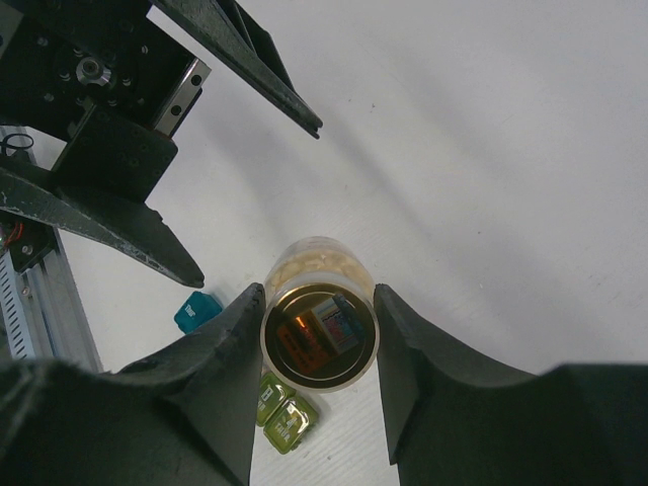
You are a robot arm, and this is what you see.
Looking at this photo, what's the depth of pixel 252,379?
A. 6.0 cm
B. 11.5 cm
B. 11.5 cm

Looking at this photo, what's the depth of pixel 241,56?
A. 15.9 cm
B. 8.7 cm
A. 15.9 cm

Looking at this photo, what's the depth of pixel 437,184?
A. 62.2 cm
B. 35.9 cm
B. 35.9 cm

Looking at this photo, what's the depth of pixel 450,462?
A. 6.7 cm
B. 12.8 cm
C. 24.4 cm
A. 6.7 cm

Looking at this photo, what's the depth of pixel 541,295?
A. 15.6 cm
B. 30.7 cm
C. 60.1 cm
B. 30.7 cm

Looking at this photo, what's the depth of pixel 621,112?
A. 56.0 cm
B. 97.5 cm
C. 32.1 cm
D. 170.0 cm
C. 32.1 cm

